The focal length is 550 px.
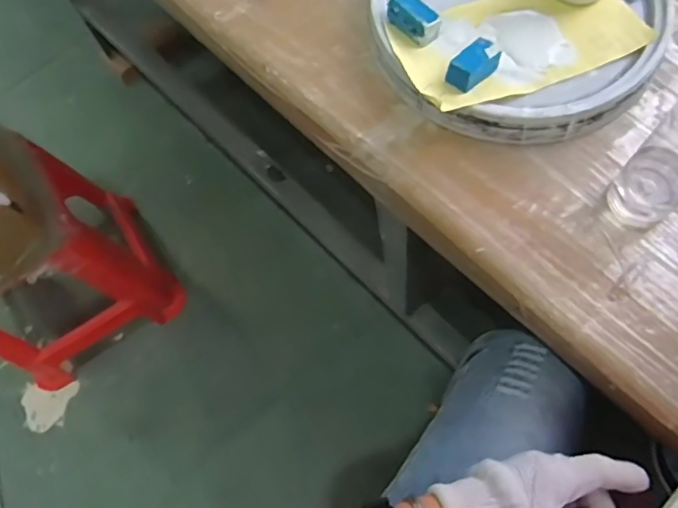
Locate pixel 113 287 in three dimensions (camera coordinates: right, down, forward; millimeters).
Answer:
(-446, 66, 1127)

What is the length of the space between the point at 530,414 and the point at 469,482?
11.3cm

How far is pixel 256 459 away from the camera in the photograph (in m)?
1.197

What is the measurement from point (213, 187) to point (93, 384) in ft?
1.734

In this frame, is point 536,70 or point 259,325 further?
point 259,325

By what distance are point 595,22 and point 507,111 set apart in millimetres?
144

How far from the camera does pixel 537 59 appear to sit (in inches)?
20.37

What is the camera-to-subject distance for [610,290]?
455 millimetres

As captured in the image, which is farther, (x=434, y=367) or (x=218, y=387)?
(x=218, y=387)

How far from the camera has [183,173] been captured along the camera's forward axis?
1.409m

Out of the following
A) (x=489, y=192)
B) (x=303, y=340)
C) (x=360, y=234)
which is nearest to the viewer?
(x=489, y=192)

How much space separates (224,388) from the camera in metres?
1.255

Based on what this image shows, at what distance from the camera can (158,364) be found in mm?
1291

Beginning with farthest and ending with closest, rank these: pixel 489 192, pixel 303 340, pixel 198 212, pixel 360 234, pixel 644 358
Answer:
pixel 198 212
pixel 303 340
pixel 360 234
pixel 489 192
pixel 644 358

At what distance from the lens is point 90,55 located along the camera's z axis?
1.576 metres

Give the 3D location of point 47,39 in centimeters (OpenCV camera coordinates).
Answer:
(-83.5, -62.2, 163.7)

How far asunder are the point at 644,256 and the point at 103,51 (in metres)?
1.535

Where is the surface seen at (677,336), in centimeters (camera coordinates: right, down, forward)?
(28.0, 6.8, 43.6)

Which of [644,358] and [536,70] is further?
[536,70]

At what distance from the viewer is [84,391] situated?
1.276m

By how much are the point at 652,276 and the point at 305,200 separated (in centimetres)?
75.9

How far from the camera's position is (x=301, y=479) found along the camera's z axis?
116.6 cm

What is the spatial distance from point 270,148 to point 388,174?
669mm
